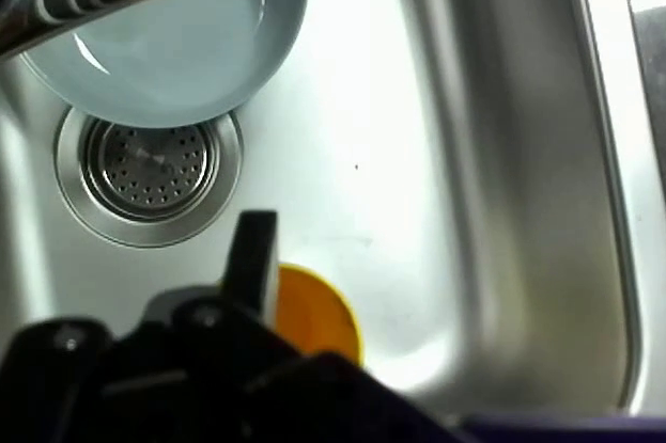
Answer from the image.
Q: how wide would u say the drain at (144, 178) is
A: 8 centimeters
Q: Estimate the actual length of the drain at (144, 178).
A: 11 centimeters
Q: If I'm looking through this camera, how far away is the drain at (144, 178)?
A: 51 centimeters
